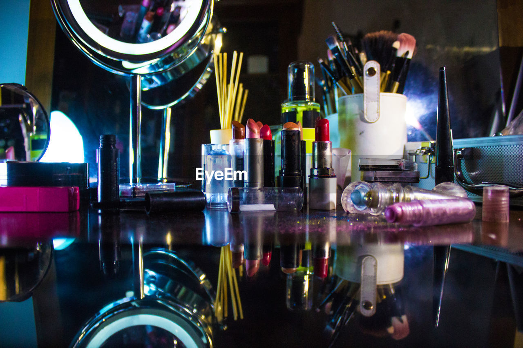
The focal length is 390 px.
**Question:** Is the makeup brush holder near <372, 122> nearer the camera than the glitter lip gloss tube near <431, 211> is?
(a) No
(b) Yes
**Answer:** (a)

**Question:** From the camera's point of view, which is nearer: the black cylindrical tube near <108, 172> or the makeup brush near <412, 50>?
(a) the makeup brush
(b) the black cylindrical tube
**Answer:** (b)

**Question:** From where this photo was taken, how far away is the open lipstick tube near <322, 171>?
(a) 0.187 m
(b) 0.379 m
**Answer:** (b)

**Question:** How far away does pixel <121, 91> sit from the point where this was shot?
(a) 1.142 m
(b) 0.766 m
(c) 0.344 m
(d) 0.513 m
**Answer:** (d)

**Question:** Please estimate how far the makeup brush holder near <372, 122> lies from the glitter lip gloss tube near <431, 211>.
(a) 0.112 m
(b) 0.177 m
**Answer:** (b)

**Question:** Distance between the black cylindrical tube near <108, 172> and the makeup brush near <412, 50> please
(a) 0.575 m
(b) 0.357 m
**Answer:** (b)

